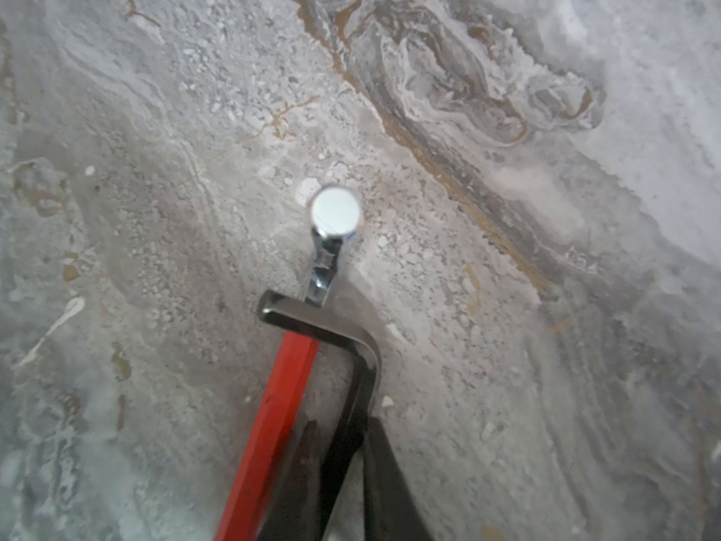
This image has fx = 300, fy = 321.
In camera coordinates, the surface at (179,89) has a depth of 103 mm.
The distance between the lens and the surface at (595,362) is 110 mm.
From where the picture was taken, the surface at (71,115) is about 98 mm away.
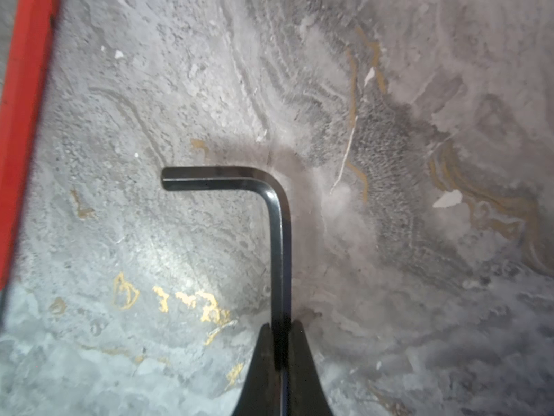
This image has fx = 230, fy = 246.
In camera coordinates, the surface at (29,101) has a depth of 98 mm.
The distance between the lens and the surface at (407,105) is 102 mm.
From where the picture was taken, the surface at (325,261) is about 108 mm away.
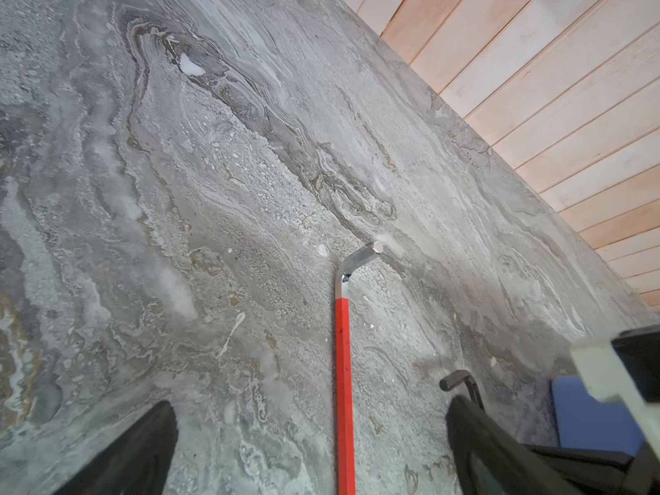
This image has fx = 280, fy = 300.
In camera coordinates, the surface at (55,53) has a depth of 174 mm.
The distance between the lens and the surface at (537,343) is 361 mm.
From where the picture was taken, the surface at (639,299) is about 660 mm away.
